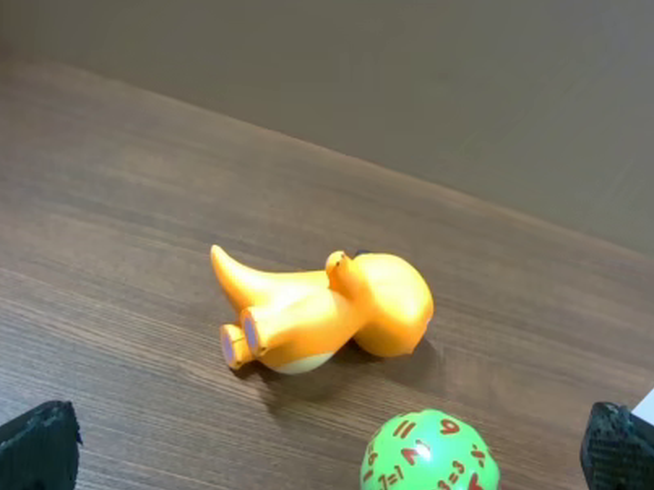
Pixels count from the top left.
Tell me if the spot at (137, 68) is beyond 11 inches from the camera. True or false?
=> True
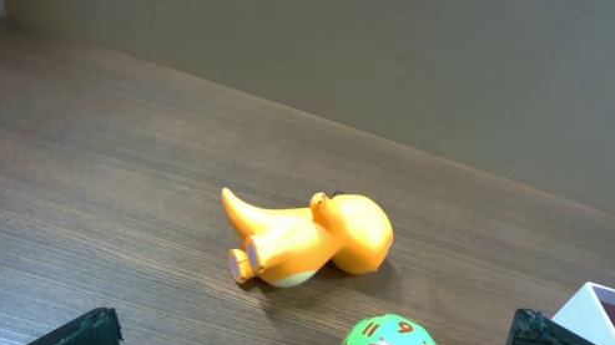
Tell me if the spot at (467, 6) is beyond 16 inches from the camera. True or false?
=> True
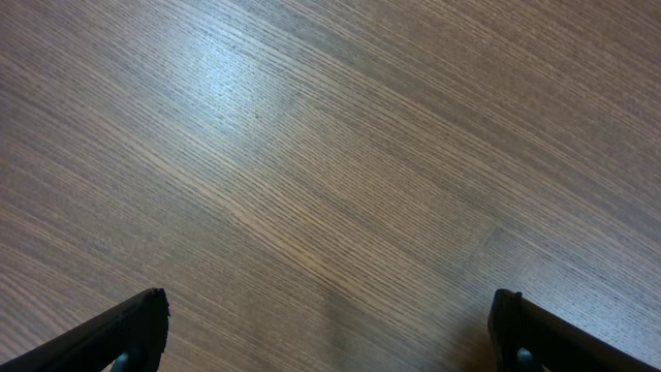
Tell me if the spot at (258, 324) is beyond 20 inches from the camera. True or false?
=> False
